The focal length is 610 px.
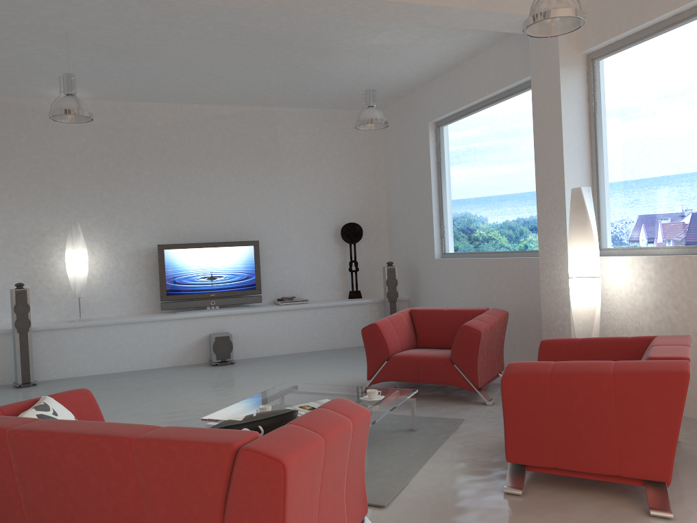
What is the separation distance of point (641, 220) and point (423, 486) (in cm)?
298

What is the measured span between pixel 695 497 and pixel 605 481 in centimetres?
44

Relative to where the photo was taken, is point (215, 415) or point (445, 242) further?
point (445, 242)

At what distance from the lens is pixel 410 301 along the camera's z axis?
28.9ft

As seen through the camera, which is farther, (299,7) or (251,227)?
(251,227)

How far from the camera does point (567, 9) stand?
144 inches

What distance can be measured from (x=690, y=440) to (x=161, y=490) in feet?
11.4

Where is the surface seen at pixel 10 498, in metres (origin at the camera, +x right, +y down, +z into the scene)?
(-1.34, 0.94, 2.41)

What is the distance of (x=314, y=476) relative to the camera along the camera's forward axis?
220 cm

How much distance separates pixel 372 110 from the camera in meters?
6.54

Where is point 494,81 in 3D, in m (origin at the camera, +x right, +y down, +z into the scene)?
(1.58, -1.95, 6.59)

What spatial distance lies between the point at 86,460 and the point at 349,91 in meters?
6.74

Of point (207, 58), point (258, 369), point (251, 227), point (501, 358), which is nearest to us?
point (501, 358)

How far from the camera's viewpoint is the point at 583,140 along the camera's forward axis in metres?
5.42

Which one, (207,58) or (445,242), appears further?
(445,242)

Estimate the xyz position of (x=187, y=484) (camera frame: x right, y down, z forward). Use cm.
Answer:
(-56, 77, 209)

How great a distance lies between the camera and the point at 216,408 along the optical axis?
5464mm

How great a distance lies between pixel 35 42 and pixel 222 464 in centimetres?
536

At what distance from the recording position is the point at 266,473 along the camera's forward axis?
1.97 metres

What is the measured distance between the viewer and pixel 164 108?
829cm

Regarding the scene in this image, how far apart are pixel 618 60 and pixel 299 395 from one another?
382 cm

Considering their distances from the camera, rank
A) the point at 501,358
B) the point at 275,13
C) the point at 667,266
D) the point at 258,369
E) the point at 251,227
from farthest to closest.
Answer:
the point at 251,227
the point at 258,369
the point at 501,358
the point at 275,13
the point at 667,266

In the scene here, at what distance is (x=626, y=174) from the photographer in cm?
511
